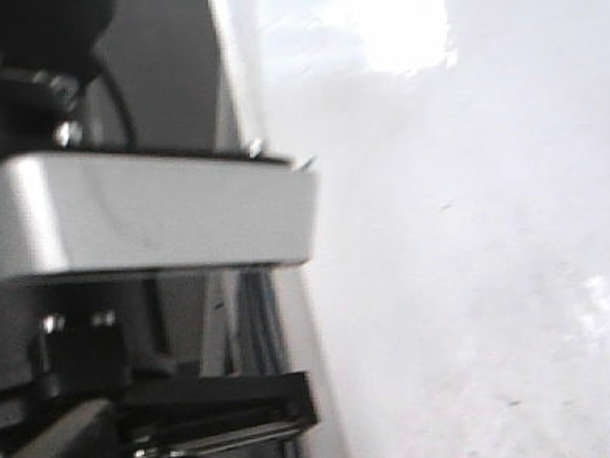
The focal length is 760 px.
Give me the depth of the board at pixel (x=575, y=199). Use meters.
0.329 metres
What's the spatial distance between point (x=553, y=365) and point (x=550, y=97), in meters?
0.136 metres
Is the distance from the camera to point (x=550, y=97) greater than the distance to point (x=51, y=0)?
yes
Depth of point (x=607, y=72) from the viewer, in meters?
0.345 metres
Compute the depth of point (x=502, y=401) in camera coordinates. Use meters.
0.312 metres
